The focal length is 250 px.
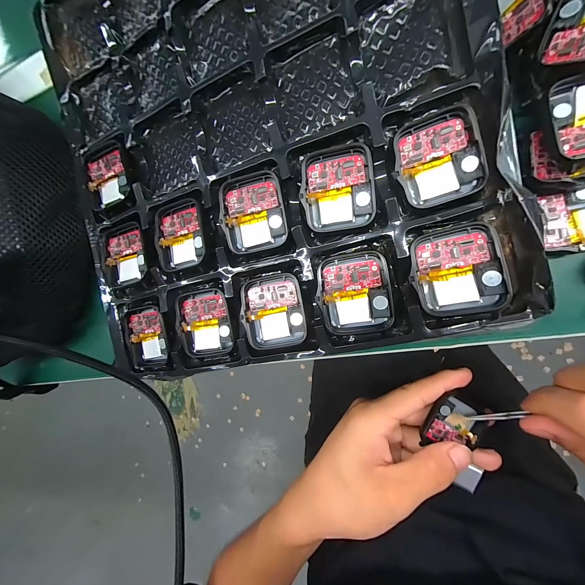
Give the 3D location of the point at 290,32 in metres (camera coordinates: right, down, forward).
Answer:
(-0.001, -0.145, 0.137)

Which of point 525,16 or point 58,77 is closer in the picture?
point 525,16

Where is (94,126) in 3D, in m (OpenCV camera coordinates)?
(-0.148, -0.124, 0.184)

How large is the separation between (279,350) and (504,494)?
0.272 meters

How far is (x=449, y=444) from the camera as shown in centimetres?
16.8

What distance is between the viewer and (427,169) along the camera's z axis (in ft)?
0.411

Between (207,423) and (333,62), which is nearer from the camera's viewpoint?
(333,62)

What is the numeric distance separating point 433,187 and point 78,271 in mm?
293

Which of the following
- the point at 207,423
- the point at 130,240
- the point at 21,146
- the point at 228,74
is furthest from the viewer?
the point at 207,423

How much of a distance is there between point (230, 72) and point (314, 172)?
0.086 metres

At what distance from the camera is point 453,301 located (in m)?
0.121

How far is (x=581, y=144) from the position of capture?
122 mm

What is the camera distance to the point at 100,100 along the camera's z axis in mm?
183

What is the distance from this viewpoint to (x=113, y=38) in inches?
6.74

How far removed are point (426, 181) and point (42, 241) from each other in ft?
0.938

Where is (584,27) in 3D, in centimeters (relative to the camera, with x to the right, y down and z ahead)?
(14.2, -12.9, 12.0)

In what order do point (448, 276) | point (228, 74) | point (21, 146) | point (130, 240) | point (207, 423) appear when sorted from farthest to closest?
point (207, 423) → point (21, 146) → point (130, 240) → point (228, 74) → point (448, 276)

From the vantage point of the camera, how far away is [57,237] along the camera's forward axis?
21.3 centimetres

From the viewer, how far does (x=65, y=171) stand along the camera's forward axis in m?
0.223

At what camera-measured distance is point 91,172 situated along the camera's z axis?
174mm

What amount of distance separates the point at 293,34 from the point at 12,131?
24.4 centimetres

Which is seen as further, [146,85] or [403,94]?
[146,85]

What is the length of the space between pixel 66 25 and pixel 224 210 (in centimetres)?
20.0
